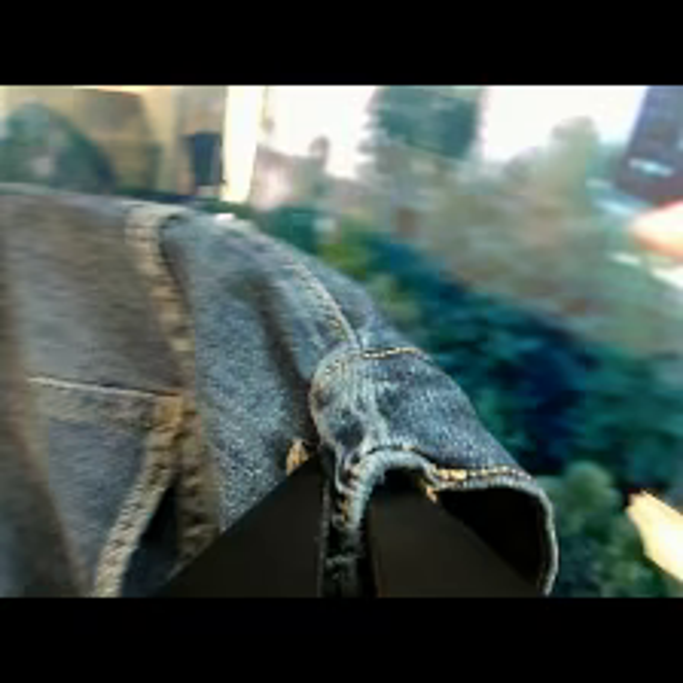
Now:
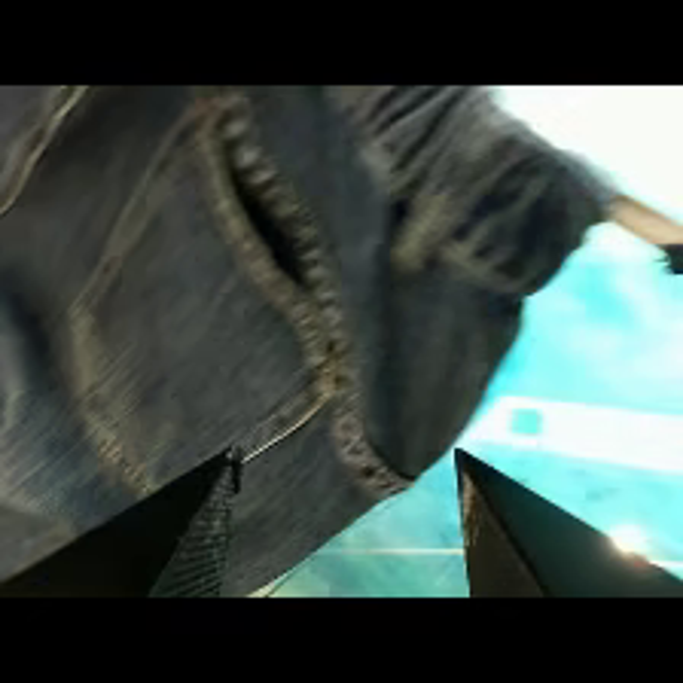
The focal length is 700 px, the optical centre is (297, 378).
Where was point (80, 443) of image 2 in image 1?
out of view
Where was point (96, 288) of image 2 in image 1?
out of view
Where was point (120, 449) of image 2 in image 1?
out of view
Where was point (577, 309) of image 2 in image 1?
out of view
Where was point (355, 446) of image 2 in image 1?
out of view
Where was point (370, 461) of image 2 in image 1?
out of view
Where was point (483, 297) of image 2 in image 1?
out of view
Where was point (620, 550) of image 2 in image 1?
on the gripper
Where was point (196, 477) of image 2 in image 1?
on the gripper
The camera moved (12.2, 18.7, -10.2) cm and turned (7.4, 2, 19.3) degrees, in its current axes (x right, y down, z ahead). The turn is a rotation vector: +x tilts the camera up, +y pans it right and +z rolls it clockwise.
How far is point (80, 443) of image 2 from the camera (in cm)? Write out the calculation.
Match in image 1: out of view, so can't triangulate
Estimated depth ≈ 36.7 cm
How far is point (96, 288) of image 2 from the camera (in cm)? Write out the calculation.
Match in image 1: out of view, so can't triangulate
Estimated depth ≈ 32.7 cm
